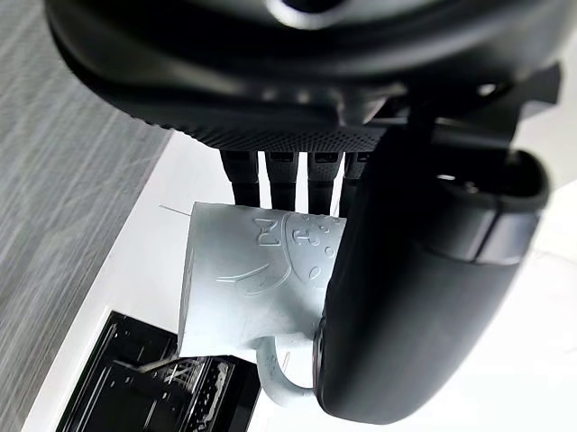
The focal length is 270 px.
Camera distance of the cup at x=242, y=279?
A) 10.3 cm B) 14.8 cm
A
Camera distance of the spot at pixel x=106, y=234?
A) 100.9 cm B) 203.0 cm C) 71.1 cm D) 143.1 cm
A
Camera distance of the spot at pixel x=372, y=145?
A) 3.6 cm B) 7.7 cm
B
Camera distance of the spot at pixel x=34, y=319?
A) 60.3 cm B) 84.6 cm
B
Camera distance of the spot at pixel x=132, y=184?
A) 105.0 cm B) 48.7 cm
A
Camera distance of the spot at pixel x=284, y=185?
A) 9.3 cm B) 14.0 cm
B
